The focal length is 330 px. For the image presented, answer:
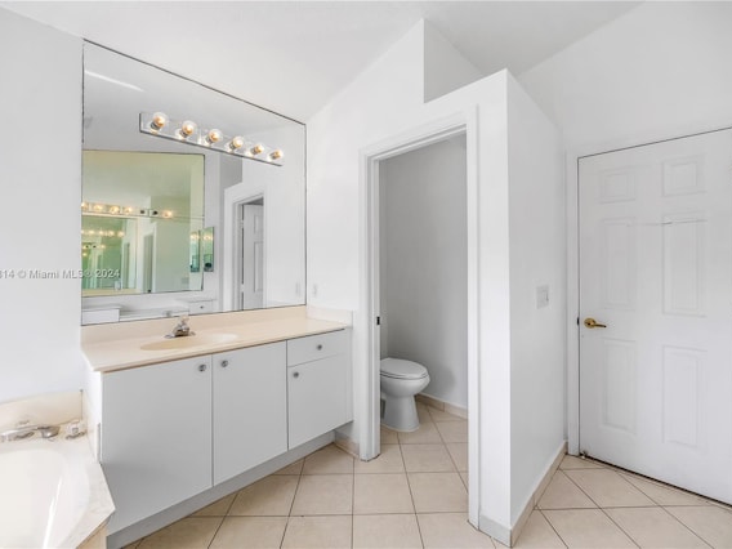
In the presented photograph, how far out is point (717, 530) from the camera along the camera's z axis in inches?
60.0

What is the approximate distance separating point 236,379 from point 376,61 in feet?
6.70

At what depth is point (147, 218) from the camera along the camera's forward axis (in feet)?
6.46

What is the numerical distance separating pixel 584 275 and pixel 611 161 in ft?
2.32

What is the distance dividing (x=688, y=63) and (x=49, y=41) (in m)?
3.25

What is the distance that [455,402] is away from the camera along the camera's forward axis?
2.85 m

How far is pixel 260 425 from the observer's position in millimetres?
1763

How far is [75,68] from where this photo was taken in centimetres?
167

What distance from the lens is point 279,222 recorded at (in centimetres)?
252

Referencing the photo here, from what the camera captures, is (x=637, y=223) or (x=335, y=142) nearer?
(x=637, y=223)

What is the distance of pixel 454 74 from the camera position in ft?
6.94

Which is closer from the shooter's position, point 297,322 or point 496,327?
point 496,327

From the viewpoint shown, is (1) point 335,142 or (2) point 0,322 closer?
(2) point 0,322

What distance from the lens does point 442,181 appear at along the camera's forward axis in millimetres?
2910

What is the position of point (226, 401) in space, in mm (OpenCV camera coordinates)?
(-691, 627, 1642)

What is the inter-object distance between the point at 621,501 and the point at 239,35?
3.19 meters

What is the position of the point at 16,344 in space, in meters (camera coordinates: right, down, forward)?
(-1.61, 0.32, 1.53)

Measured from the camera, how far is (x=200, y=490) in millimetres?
1548

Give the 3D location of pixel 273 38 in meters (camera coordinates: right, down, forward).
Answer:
(-0.51, -1.30, 1.83)

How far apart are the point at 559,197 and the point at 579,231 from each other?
0.82 feet

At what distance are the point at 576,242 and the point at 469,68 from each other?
1385 millimetres
